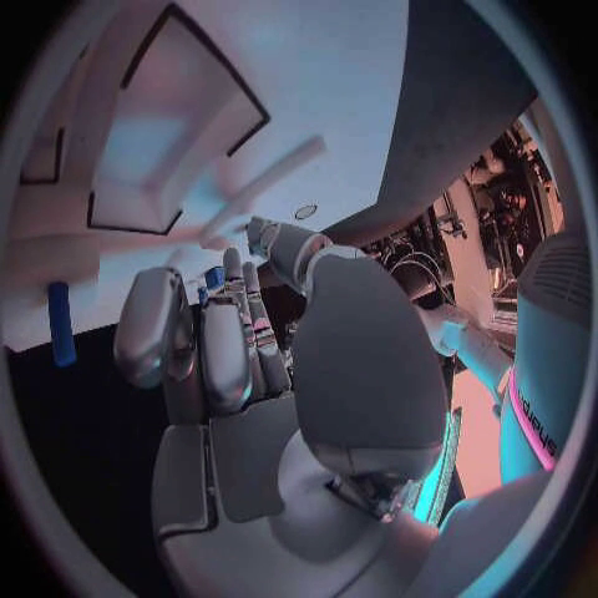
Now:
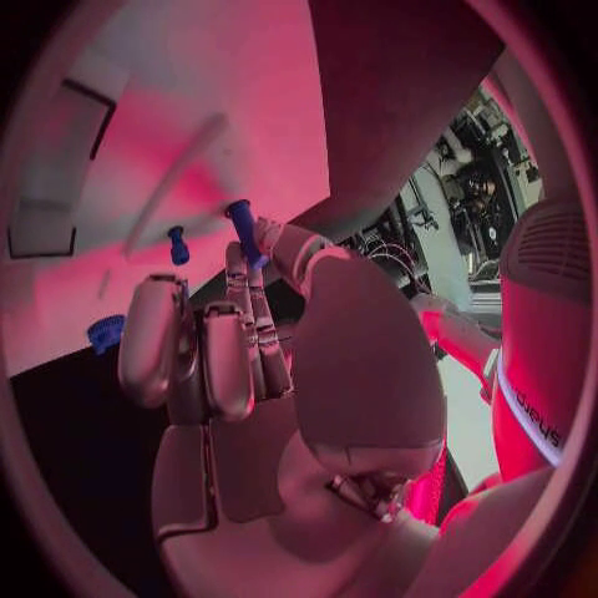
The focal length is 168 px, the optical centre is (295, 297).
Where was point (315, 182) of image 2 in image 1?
[368, 192]
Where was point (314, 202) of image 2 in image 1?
[361, 209]
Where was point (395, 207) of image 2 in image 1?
[427, 213]
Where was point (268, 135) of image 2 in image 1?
[345, 152]
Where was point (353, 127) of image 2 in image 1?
[409, 150]
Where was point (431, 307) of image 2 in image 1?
[453, 318]
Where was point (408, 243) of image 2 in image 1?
[436, 251]
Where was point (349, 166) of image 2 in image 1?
[398, 180]
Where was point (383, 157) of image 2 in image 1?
[426, 174]
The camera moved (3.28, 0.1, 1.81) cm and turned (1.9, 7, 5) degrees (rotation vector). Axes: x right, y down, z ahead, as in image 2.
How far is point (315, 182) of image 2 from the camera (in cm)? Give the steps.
In image 1: (368, 192)
Lens distortion: too large to triangulate
Estimated depth: about 16.6 cm
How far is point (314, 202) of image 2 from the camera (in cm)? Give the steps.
In image 1: (361, 209)
Lens distortion: too large to triangulate
Estimated depth: about 21.0 cm
